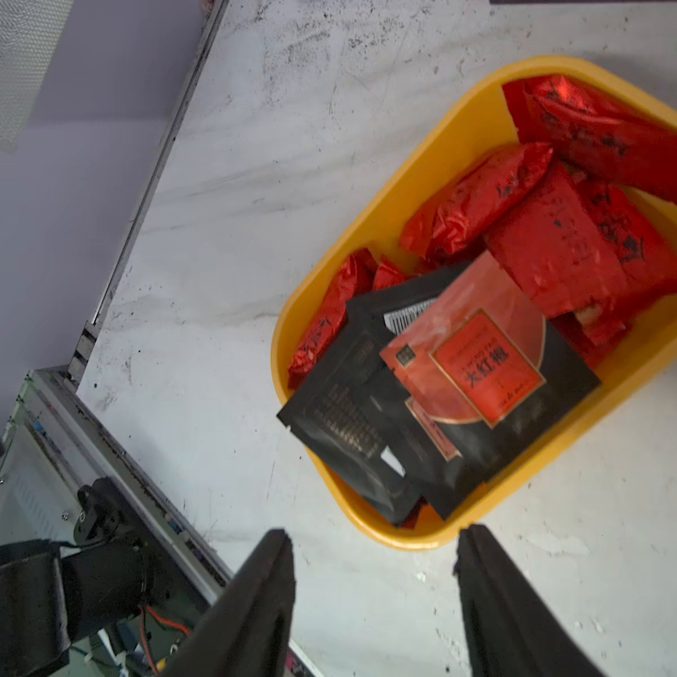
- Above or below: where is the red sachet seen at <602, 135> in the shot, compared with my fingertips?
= above
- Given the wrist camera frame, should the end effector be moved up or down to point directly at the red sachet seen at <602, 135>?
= up
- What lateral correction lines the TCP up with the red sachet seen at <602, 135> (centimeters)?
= 11.1 right
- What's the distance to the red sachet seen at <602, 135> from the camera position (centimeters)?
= 18.5
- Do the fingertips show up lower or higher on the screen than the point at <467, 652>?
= higher
